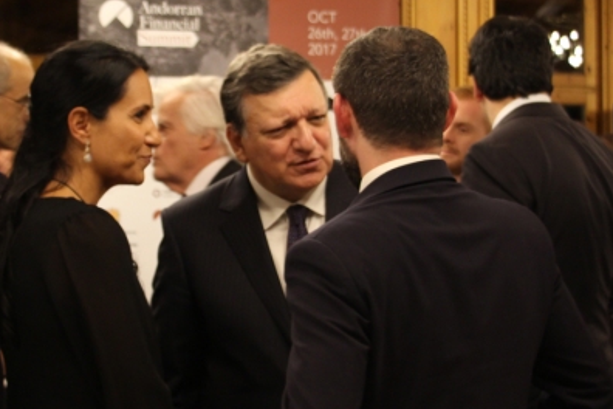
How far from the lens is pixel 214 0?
5.43 m

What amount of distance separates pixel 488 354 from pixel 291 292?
13.2 inches

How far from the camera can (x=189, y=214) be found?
2.56 metres

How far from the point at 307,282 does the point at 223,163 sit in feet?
7.18

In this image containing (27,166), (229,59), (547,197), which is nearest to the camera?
(27,166)

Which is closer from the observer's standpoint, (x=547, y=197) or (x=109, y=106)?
(x=109, y=106)

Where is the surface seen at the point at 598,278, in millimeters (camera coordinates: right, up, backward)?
(846, -213, -3243)

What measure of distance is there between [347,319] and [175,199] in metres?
3.56

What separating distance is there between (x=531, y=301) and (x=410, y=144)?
33cm

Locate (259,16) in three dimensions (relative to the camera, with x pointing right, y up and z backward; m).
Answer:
(-0.24, 0.94, -5.54)

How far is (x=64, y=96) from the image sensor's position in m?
2.17

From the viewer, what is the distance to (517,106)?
11.2 feet

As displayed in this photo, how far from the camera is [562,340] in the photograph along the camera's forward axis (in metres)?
1.95

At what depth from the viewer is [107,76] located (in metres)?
2.18

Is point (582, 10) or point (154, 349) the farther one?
point (582, 10)

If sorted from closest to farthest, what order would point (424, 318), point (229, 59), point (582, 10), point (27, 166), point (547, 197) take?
point (424, 318)
point (27, 166)
point (547, 197)
point (229, 59)
point (582, 10)

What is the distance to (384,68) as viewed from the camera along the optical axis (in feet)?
6.10

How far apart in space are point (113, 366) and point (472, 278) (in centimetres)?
66

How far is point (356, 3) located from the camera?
566 centimetres

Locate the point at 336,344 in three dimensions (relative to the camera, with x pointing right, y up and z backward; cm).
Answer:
(5, -22, -171)

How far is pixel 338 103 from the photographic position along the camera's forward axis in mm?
1954

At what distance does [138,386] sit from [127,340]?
0.28ft

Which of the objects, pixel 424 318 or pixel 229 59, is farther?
pixel 229 59
